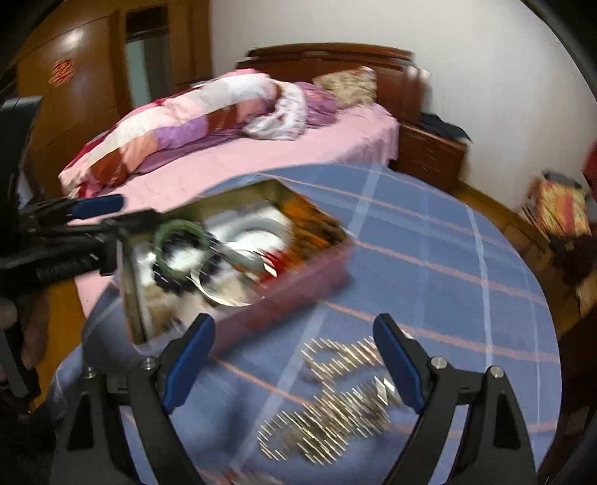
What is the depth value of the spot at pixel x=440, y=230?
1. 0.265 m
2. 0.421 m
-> 1
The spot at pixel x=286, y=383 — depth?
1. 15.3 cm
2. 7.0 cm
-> 1
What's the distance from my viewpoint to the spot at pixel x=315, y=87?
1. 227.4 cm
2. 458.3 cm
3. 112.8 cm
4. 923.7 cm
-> 3
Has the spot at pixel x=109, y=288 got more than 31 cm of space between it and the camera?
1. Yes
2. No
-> 2
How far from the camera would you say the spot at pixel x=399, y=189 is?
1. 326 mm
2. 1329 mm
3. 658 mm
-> 1
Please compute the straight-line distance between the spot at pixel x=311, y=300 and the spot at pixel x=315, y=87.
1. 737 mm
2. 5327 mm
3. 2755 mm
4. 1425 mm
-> 4
